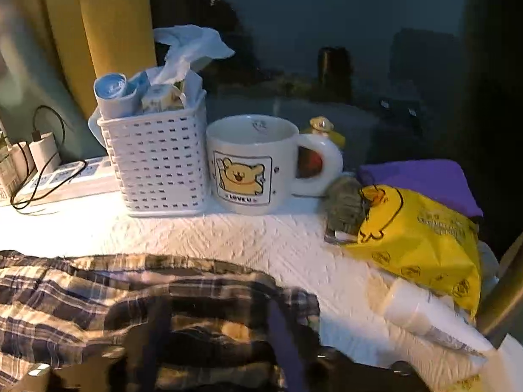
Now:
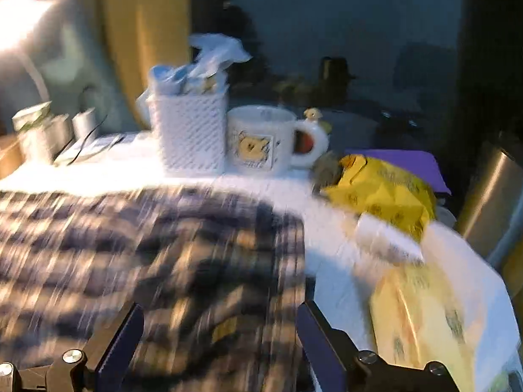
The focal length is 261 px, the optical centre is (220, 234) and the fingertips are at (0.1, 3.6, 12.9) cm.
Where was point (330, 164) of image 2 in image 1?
[350, 199]
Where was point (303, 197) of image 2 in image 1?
[313, 247]
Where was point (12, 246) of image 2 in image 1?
out of view
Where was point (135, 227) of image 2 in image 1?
[80, 325]
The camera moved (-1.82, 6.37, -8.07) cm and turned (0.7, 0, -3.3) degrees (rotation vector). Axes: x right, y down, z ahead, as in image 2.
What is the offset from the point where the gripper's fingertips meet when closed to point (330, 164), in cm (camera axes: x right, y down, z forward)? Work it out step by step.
In image 1: (350, 199)
Lens distortion: too large to triangulate
Depth by eye ≈ 29.6 cm
Right of the camera ≈ 13.7 cm
Down from the camera ≈ -8.8 cm
From the fingertips = (right, down, depth) - fingertips = (13.7, -8.8, 29.6) - (0.1, 3.6, 12.9) = (13.6, -12.4, 16.7) cm
Between the fingers? no
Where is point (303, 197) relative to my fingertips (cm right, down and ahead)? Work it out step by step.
In image 1: (313, 247)
Lens distortion: small
Without the rotation = (313, 247) rotated by (-0.7, 0, 3.3) degrees = (312, 256)
Parallax in y = 256 - 197 = 59 px
Pixels from centre = 256 - 234 = 22 px
Depth = (focal length × move down - pixels from centre × move ahead) / parallax = (261 × 6.37 - 22 × (-8.07)) / 59 = (1662.57 - (-177.54)) / 59 = 1840.11 / 59 = 31.2 cm
Right of the camera ≈ 10.3 cm
Down from the camera ≈ -4.7 cm
From the fingertips = (right, down, depth) - fingertips = (10.3, -4.7, 31.2) - (0.1, 3.6, 12.9) = (10.2, -8.3, 18.3) cm
Between the fingers? no
